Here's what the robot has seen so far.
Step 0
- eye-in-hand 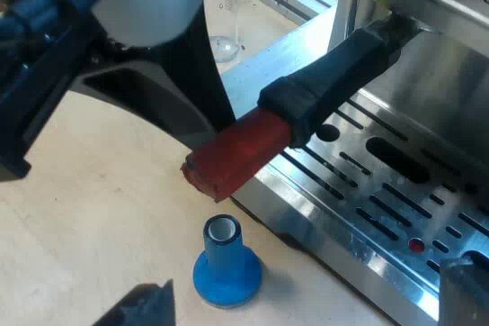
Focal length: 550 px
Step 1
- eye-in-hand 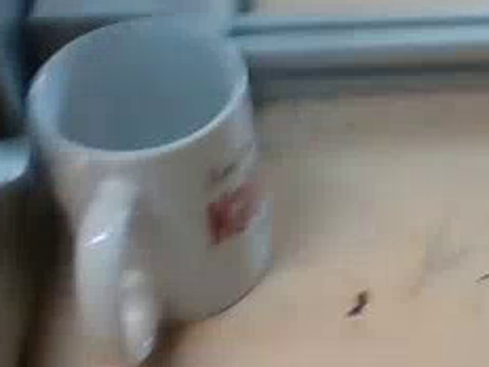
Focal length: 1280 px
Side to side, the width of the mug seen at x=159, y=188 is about 76 mm.
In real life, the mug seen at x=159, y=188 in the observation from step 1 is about 122 mm long.
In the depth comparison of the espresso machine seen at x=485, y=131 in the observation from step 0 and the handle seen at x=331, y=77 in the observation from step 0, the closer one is the handle.
